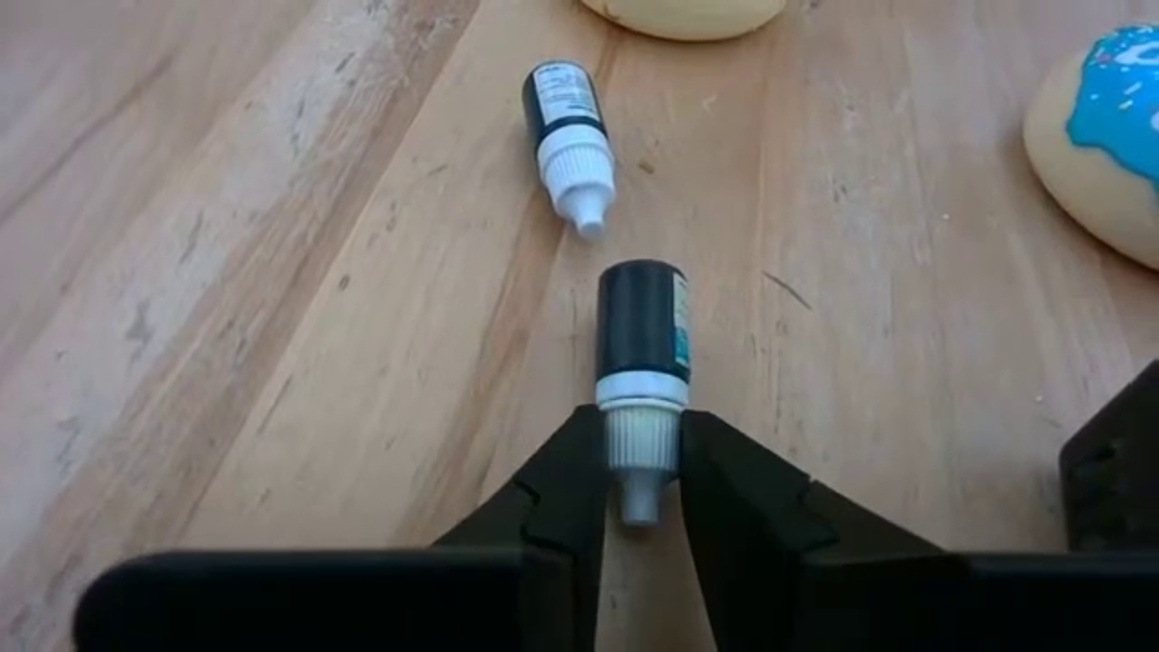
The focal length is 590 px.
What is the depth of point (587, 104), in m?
0.14
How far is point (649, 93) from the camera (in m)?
0.17
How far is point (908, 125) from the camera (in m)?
0.18
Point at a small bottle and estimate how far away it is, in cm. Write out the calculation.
Pixel: (562, 105)
Edges: (537, 158), (608, 140)
Size in the image = √((608 - 537)² + (158 - 140)²) = 73 px
Actual size ≈ 1.7 cm
Depth = focal length × actual size / size in the image = 590 × 1.7 / 73 = 13.7 cm
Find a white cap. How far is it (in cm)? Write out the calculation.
Pixel: (576, 162)
Edges: (543, 184), (612, 180)
Size in the image = √((612 - 543)² + (184 - 180)²) = 69 px
Actual size ≈ 1.6 cm
Depth = focal length × actual size / size in the image = 590 × 1.6 / 69 = 13.7 cm
